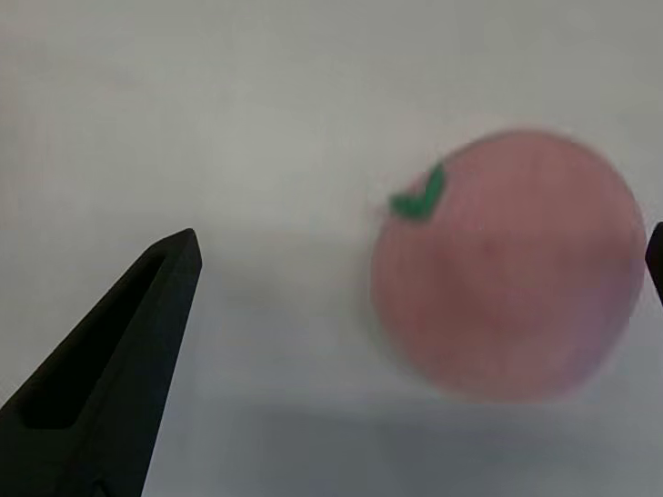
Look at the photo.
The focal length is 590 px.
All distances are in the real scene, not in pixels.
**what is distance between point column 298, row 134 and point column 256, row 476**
9.9 cm

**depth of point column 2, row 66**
16.7 cm

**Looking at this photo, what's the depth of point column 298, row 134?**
17.0 cm

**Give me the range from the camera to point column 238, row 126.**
17.0 cm

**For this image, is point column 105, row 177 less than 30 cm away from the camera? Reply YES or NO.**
YES

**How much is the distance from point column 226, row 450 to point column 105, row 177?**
8.4 cm

